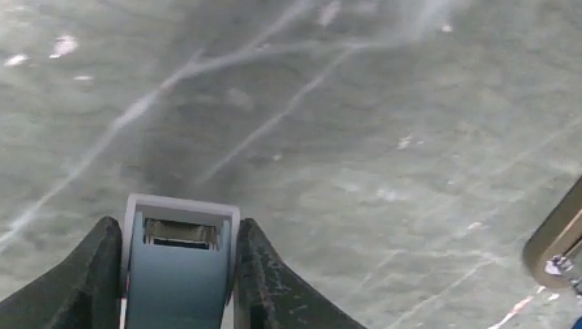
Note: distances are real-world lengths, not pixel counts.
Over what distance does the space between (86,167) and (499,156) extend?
0.411ft

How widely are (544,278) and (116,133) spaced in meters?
0.160

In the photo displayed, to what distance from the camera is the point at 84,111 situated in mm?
146

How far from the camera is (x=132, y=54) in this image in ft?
0.458

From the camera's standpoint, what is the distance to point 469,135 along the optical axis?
177 millimetres

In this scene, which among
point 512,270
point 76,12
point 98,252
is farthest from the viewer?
point 512,270

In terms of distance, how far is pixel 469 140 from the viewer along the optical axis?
17.8 cm

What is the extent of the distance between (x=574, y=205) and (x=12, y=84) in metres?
0.177

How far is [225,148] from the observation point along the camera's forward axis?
0.531 feet

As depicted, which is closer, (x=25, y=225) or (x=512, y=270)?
(x=25, y=225)

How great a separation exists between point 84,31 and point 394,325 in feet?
0.525

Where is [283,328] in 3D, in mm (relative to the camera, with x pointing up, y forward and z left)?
(-22, 77, 1)

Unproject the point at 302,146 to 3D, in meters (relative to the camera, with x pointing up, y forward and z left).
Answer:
(0.005, 0.167, -0.003)

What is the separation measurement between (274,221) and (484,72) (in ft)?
0.247

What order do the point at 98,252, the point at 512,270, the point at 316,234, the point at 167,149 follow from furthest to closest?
the point at 512,270, the point at 316,234, the point at 167,149, the point at 98,252

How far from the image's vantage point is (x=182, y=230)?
0.447 feet

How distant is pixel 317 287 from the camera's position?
0.205 metres

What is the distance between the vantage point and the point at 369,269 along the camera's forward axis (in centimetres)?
20.4

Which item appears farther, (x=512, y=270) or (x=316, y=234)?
(x=512, y=270)

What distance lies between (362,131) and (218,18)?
0.055 meters

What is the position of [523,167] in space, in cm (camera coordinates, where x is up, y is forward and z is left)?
(-0.1, 18.9, -7.2)

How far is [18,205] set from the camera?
15.9 cm

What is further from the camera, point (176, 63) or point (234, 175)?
point (234, 175)
